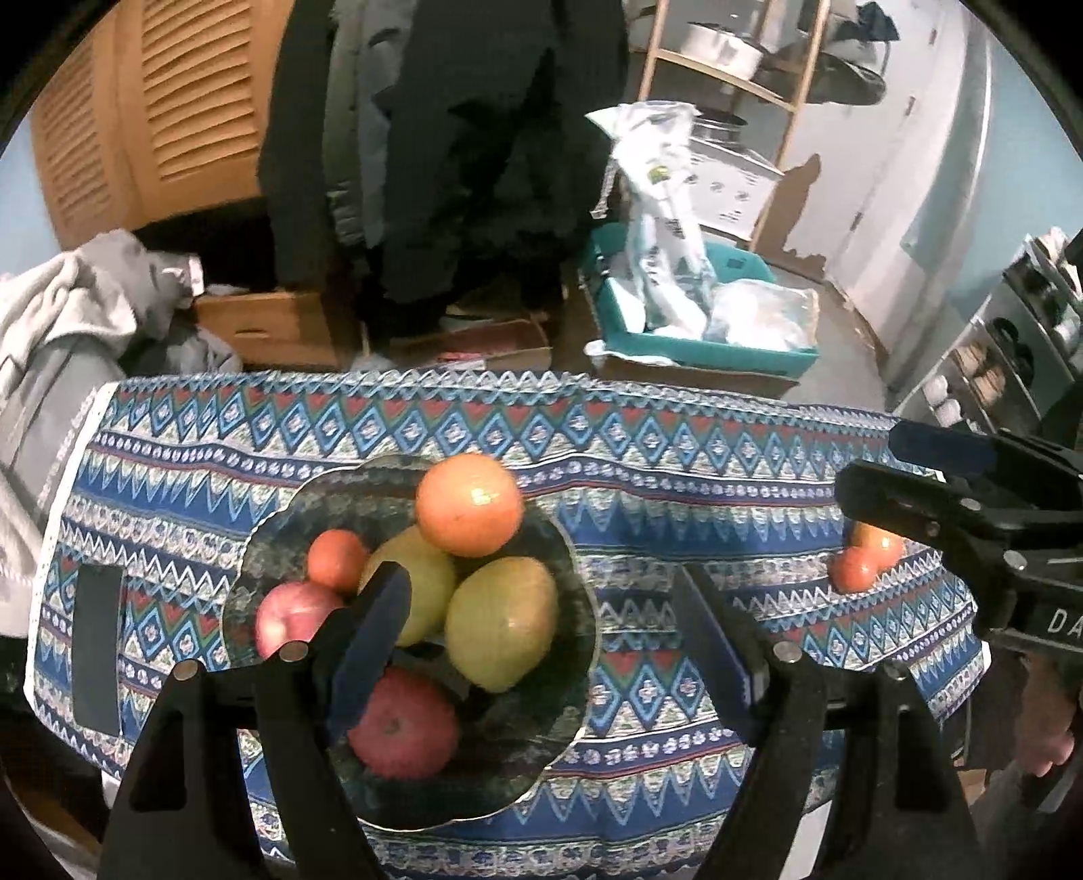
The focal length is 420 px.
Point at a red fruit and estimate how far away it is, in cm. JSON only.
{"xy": [407, 732], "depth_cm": 17.8}
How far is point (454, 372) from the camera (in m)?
0.364
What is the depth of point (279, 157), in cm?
34.9
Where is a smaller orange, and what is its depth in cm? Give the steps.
Location: (468, 496)
Endpoints: (421, 481), (517, 529)
Span in pixels = √((517 − 421)² + (529 − 481)²) = 107 px
True span ≈ 6.4 cm
Depth = focal length × true span / span in pixels = 420 × 6.4 / 107 = 25.1 cm
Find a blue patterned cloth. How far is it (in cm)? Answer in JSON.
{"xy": [652, 478], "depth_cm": 34.0}
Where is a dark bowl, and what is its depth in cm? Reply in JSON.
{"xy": [516, 732], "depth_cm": 22.8}
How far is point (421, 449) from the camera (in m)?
0.333
